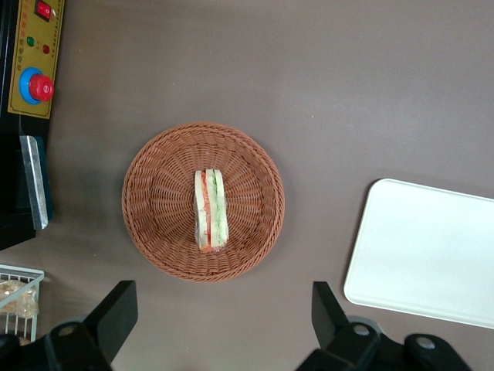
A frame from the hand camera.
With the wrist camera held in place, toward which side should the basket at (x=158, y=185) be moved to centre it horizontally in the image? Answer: Right
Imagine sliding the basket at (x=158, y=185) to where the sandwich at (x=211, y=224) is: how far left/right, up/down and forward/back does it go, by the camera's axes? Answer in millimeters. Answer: Right: 113 mm / down: 64 mm / back: 84 mm
